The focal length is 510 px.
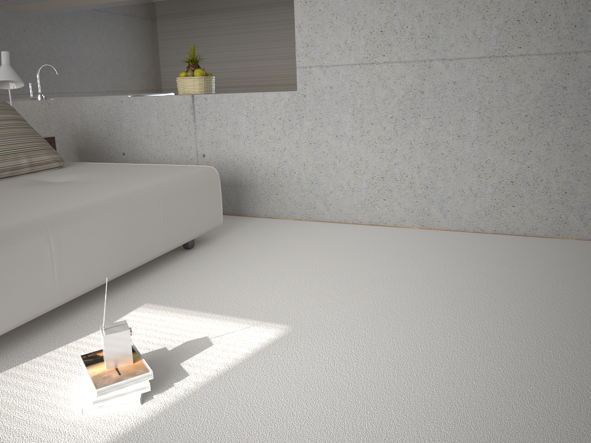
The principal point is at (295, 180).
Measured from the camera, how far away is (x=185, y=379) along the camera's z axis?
73.5 inches

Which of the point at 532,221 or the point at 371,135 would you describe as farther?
the point at 371,135

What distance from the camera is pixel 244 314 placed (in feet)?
7.82

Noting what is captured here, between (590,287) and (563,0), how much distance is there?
5.70 ft

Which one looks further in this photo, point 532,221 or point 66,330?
point 532,221

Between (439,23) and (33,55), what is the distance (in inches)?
219

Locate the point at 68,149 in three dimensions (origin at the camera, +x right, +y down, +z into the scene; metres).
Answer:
(-2.18, -0.30, 4.89)

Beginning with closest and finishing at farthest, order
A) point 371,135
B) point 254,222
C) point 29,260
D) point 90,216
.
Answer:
point 29,260, point 90,216, point 371,135, point 254,222

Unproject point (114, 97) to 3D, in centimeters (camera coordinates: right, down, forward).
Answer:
(-167, -77, 471)

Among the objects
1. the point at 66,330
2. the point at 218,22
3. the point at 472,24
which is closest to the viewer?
the point at 66,330

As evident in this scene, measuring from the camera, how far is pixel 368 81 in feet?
12.0

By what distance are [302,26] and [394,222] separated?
1601mm

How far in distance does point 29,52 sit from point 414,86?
214 inches

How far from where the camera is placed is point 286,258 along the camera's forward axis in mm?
3149

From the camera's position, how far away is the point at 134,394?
1.72 m

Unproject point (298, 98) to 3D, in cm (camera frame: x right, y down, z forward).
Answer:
(2, -62, 389)

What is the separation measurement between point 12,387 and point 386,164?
266cm

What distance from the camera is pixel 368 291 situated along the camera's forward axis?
8.55 feet

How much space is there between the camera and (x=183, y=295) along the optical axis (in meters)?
2.64

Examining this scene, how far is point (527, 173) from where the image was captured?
3.36m

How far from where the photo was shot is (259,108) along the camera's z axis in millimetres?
4032

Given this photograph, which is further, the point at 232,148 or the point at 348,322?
the point at 232,148

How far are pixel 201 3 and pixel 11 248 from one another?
7.34m
